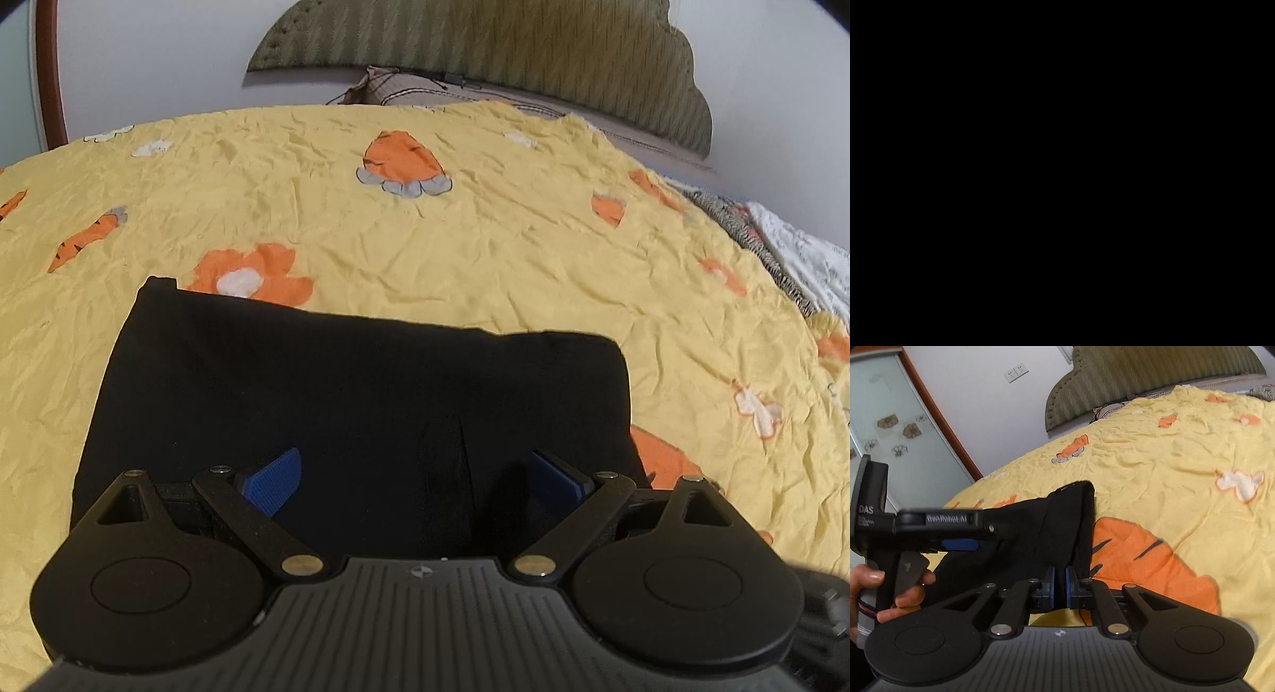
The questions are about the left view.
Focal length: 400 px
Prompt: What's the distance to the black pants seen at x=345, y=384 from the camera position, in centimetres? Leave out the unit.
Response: 17.2

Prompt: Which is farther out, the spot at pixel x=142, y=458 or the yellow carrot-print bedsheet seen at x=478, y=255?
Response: yellow carrot-print bedsheet seen at x=478, y=255

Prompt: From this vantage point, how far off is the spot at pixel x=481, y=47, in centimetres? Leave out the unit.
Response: 101.1

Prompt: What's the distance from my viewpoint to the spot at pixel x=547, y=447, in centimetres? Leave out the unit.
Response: 15.6

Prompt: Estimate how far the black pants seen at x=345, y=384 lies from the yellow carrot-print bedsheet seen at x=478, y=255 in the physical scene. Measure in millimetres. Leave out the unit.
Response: 178

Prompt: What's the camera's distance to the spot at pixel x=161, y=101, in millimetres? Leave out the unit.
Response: 877

